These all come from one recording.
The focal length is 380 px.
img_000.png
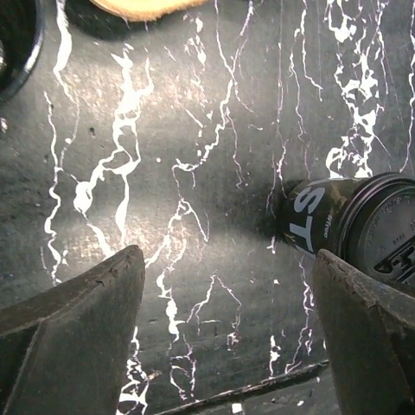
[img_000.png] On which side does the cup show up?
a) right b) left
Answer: a
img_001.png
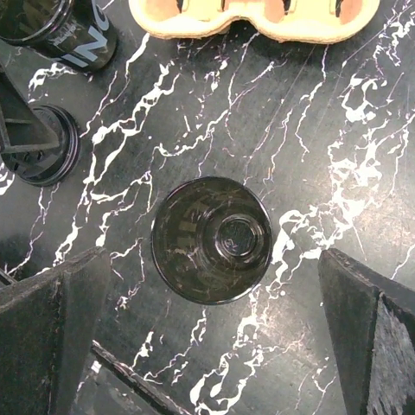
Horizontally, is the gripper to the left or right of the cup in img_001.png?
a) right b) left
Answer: a
